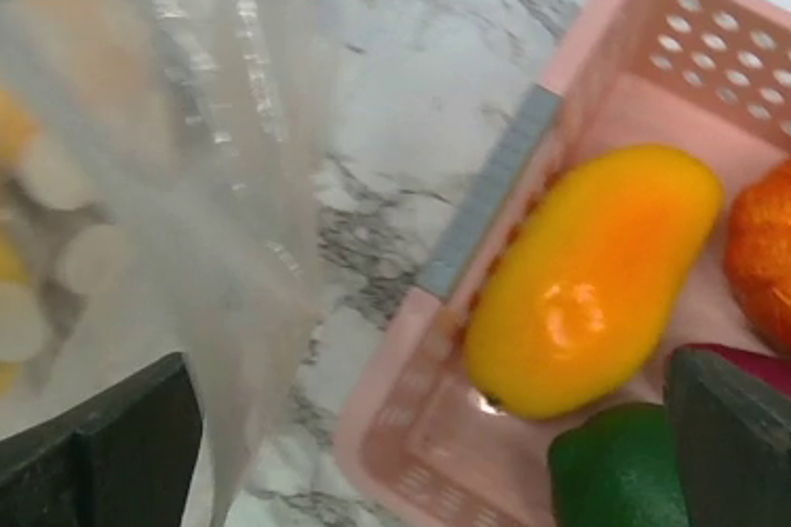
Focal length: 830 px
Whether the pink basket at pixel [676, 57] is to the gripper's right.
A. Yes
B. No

A

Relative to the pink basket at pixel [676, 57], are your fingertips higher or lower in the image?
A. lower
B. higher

A

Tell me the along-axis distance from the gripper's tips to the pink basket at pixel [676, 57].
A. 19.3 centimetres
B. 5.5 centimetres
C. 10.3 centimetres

A

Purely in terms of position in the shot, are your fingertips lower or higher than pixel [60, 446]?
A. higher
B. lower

A

